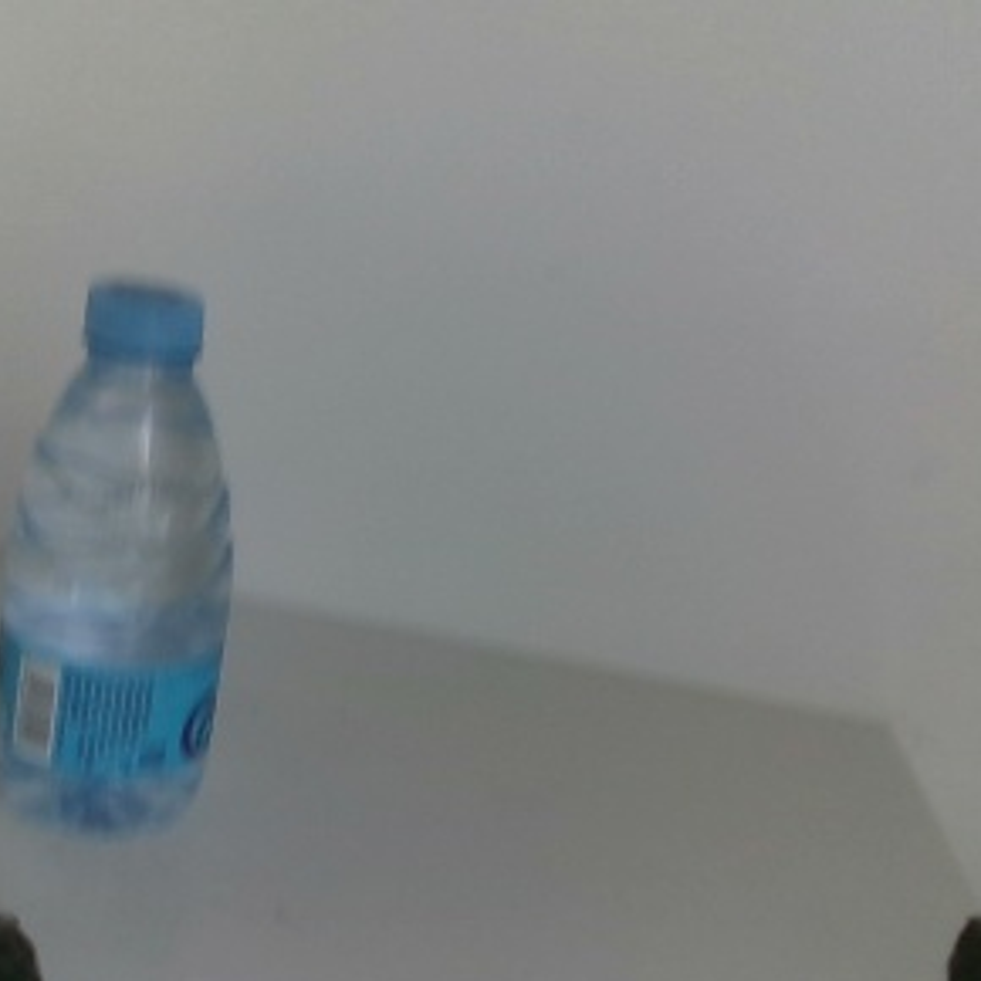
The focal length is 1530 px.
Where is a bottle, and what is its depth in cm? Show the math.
Location: (116, 610)
Endpoints: (95, 834), (142, 284)
Size in pixels = sqrt((142 - 95)^2 + (834 - 284)^2) = 552 px
Physical size: about 16.3 cm
Distance = focal length * physical size / size in pixels = 1530 * 16.3 / 552 = 45.2 cm
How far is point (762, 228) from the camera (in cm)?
57.6
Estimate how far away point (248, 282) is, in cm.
58.7
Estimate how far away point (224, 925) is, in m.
0.441
